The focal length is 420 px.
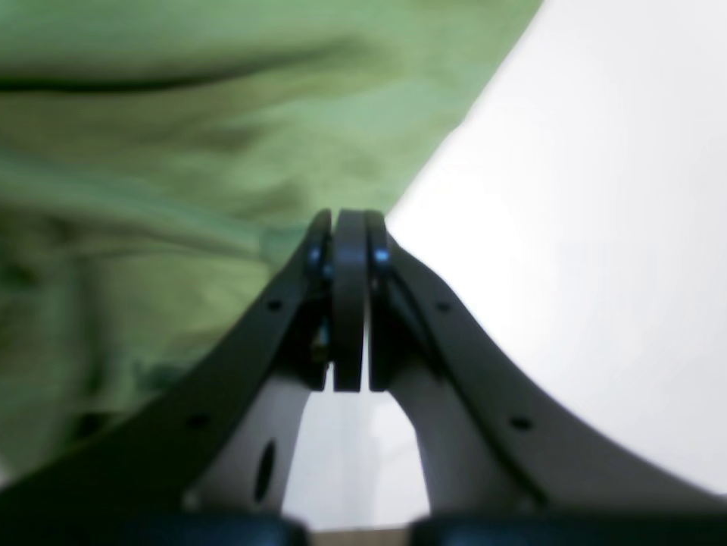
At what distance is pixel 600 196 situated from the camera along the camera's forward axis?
0.707 ft

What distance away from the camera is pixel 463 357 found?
70 millimetres

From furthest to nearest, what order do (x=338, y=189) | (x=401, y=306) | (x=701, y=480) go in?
(x=701, y=480) > (x=338, y=189) > (x=401, y=306)

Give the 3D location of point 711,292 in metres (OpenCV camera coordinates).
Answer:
(0.199, 0.011, 0.239)

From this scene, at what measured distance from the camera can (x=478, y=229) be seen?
0.213 m

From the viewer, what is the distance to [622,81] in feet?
0.659

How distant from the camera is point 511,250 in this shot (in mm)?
219

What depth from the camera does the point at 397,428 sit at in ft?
0.783

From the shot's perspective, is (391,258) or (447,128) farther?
(447,128)

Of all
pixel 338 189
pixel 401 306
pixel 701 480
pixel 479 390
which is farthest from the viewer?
pixel 701 480

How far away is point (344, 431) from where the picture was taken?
235 millimetres

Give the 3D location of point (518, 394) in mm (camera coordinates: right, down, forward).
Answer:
(23, 18, 62)

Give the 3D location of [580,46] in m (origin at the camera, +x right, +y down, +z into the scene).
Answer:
(0.101, -0.105, 0.194)

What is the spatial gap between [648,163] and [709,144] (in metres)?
0.034

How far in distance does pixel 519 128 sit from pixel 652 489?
0.185m

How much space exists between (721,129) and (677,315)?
10.2 cm

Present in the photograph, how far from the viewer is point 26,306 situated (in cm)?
18.0

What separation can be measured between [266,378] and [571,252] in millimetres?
202

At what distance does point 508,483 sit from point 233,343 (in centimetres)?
4.8

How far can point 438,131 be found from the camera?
197mm

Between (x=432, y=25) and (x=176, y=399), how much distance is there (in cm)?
19.3

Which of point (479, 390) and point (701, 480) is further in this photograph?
point (701, 480)
